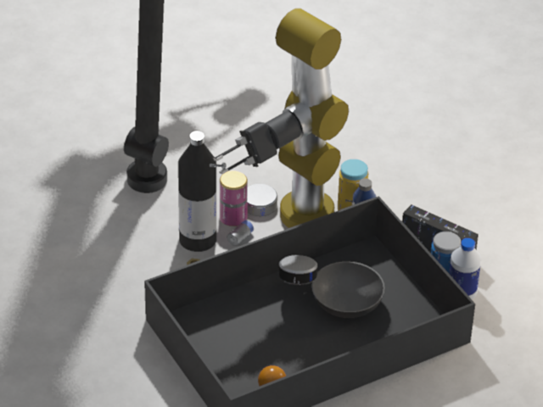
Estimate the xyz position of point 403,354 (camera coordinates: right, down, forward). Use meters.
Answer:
(0.284, 0.326, 4.196)

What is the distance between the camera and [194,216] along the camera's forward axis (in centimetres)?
442.5

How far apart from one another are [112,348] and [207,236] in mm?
379

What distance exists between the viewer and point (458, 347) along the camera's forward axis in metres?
4.282

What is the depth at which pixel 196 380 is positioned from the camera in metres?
4.147

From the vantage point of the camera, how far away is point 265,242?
171.91 inches

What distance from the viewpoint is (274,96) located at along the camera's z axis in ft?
16.194

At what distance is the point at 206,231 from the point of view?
14.639ft

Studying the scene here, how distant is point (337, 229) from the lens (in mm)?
4464

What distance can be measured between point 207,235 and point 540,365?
81.5 centimetres

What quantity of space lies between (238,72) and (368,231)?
27.52 inches

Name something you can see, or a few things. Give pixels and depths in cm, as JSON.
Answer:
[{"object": "can", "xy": [298, 270], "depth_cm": 431.2}]

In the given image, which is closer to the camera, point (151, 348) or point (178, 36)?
point (151, 348)

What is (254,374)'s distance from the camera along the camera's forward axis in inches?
165.63

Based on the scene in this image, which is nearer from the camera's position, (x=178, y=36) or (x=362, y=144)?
(x=362, y=144)

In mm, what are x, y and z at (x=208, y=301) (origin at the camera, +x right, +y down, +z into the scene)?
(-142, 220, 4372)

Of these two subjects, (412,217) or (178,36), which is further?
(178,36)

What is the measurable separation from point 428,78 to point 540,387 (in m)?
1.094
